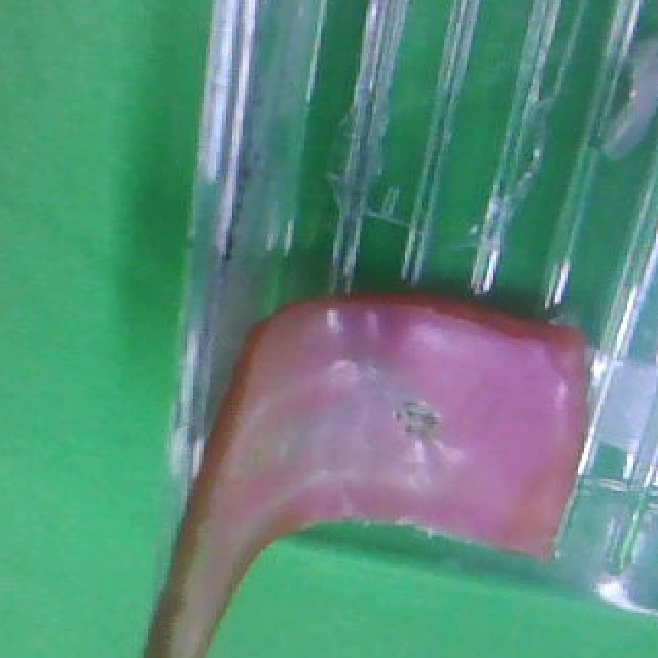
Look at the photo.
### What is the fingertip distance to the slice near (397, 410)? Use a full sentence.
The gap between the jaw tips and the slice near (397, 410) is about 5.1 cm.

